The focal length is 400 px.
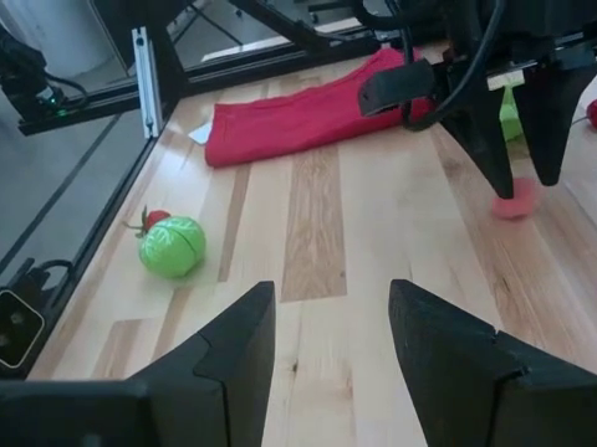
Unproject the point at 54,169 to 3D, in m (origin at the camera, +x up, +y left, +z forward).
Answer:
(0.334, 1.514, 2.483)

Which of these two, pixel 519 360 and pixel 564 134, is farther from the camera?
pixel 564 134

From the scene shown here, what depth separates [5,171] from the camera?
2641 millimetres

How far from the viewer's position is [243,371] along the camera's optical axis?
6.7 centimetres

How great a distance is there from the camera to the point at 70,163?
2506mm

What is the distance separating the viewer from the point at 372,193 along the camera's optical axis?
0.34 metres

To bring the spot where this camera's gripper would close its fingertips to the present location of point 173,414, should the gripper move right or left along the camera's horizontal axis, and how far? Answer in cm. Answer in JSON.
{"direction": "left", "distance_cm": 2.2}

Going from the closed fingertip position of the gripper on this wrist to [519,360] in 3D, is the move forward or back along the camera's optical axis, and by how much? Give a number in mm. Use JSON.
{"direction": "back", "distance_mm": 46}

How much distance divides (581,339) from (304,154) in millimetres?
276

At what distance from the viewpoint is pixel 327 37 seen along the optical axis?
1.830ft

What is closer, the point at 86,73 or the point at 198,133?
the point at 198,133

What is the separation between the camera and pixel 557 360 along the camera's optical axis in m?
0.06

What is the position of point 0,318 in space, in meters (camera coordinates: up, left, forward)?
(-0.064, 0.201, 0.268)

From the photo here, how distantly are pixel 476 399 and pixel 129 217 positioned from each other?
0.39 meters

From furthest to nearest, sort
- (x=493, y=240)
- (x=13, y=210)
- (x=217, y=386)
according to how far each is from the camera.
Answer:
1. (x=13, y=210)
2. (x=493, y=240)
3. (x=217, y=386)

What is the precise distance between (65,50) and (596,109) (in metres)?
4.07

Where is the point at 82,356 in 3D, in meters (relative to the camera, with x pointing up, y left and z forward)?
(-0.094, 0.152, 0.282)

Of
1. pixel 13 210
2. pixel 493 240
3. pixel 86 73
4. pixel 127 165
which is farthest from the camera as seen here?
pixel 86 73

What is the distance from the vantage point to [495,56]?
237 millimetres

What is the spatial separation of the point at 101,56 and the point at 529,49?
4107 millimetres

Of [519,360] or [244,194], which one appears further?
[244,194]

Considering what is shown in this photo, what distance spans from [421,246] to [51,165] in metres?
2.81

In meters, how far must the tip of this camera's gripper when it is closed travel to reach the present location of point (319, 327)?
0.15

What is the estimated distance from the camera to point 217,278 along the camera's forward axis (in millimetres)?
308

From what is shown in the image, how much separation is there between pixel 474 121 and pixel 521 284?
0.338 feet

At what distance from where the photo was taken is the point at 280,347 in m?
0.25

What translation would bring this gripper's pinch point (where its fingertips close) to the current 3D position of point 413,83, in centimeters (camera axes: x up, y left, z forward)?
(9.8, -5.4, 11.8)
